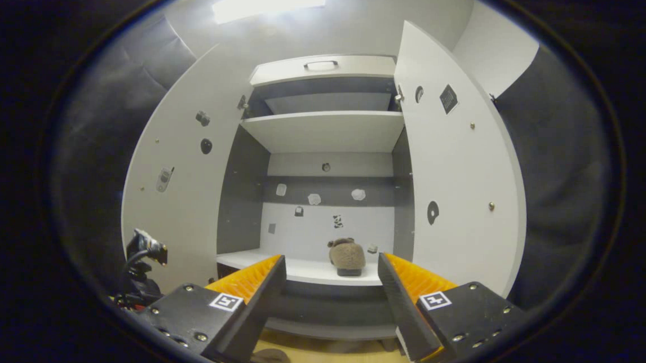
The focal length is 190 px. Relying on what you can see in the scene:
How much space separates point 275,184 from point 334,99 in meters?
0.423

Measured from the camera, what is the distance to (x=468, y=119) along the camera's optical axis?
0.467ft

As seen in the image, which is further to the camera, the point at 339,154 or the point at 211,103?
the point at 339,154

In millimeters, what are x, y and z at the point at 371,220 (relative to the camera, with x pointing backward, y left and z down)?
(-584, -165, 152)

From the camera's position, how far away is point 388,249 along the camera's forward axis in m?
0.544

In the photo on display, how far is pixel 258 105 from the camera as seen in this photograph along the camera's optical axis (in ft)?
1.843

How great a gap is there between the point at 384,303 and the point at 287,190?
0.586m

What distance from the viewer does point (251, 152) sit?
0.576m

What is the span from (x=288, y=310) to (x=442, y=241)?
1.697 feet

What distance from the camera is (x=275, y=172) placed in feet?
2.288

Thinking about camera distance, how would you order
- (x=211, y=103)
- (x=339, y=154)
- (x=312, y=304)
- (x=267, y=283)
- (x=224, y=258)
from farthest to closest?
1. (x=339, y=154)
2. (x=312, y=304)
3. (x=224, y=258)
4. (x=211, y=103)
5. (x=267, y=283)

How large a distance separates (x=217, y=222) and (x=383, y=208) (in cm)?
51.7

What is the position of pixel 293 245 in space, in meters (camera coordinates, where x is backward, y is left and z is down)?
(-0.603, 0.108, 0.260)

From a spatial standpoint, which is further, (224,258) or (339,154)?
(339,154)

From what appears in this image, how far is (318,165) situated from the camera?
678 millimetres

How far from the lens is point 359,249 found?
13.88 inches

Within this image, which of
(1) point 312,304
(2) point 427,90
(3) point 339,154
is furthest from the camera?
(3) point 339,154

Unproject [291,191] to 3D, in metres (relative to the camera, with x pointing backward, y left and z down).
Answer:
(-0.665, 0.119, 0.044)

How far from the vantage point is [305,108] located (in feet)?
2.128

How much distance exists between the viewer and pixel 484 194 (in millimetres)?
124

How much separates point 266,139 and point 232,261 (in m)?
0.461

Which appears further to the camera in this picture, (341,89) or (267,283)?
(341,89)

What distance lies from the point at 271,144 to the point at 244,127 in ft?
0.463
